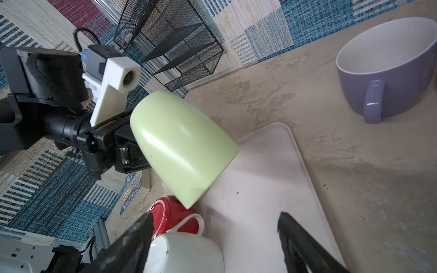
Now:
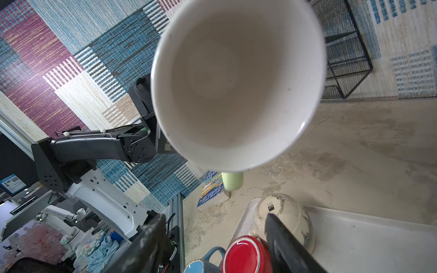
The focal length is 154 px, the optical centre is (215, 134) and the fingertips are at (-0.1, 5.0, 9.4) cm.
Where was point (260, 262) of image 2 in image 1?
[166, 210]
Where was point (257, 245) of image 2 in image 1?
[164, 201]
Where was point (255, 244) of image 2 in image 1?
[162, 201]
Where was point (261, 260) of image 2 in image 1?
[167, 209]
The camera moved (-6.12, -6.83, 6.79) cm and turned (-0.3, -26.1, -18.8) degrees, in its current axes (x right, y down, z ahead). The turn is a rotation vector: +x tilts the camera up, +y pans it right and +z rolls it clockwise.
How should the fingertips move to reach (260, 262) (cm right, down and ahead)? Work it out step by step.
Same point in image 1: (166, 210)
Lens distortion: small
With the camera's turn undone = (166, 210) rotated by (0.3, 26.1, 18.8) degrees = (217, 197)
Parallax in y = 197 - 262 = -65 px
Pixels from centre = 197 - 134 = 63 px
Depth = (focal length * move down - pixels from centre * move ahead) / parallax = (154 * (-6.83) - 63 * 6.79) / (-65) = (-1051.82 - 427.77) / (-65) = -1479.59 / (-65) = 22.8 cm
Right of the camera: about 6.7 cm
Down from the camera: about 17.8 cm
From the fingertips = (right, down, depth) - fingertips = (6.7, 17.8, 22.8) - (-0.1, 5.0, 9.4) = (6.8, 12.8, 13.4) cm
Between the fingers? no
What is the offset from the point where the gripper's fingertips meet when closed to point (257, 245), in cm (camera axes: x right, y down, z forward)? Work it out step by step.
Same point in image 1: (164, 201)
Lens distortion: small
With the camera's turn undone = (164, 201) rotated by (0.3, 26.1, 18.8) degrees = (218, 188)
Parallax in y = 188 - 245 = -57 px
Pixels from centre = 188 - 134 = 54 px
Depth = (focal length * move down - pixels from centre * move ahead) / parallax = (154 * (-6.83) - 54 * 6.79) / (-57) = (-1051.82 - 366.66) / (-57) = -1418.48 / (-57) = 24.9 cm
Right of the camera: about 6.8 cm
Down from the camera: about 16.9 cm
From the fingertips = (right, down, depth) - fingertips = (6.8, 16.9, 24.9) - (-0.1, 5.0, 9.4) = (6.9, 11.9, 15.5) cm
Between the fingers? no
